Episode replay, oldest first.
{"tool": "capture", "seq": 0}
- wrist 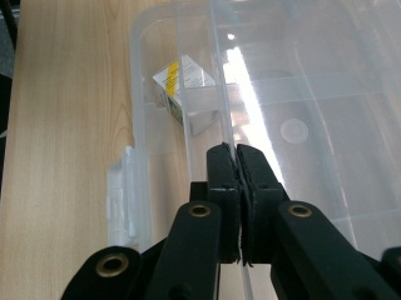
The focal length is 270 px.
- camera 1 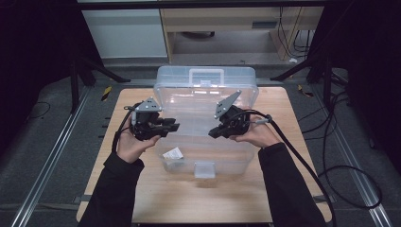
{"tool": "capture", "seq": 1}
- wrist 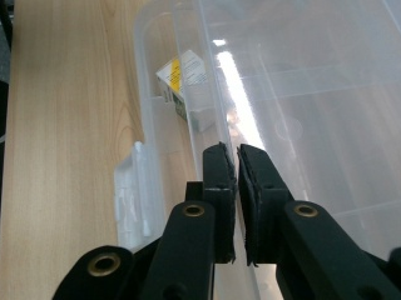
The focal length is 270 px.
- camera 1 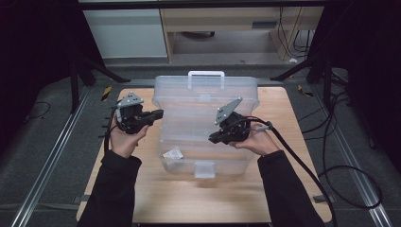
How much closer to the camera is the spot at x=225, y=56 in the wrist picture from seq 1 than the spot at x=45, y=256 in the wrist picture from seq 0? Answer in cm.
3 centimeters.

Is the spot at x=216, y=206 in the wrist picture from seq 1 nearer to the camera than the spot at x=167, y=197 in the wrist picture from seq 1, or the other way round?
The spot at x=216, y=206 in the wrist picture from seq 1.

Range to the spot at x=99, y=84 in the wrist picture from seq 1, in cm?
32 centimeters.

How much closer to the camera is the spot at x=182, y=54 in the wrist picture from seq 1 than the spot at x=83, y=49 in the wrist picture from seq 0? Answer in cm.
8 centimeters.

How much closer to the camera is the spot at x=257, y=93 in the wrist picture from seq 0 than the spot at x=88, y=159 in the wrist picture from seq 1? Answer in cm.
6 centimeters.

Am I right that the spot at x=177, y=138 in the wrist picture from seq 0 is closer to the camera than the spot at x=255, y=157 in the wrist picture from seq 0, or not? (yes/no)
No.

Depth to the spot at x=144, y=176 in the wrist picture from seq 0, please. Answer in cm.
19 centimeters.

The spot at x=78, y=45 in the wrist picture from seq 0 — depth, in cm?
35 centimeters.

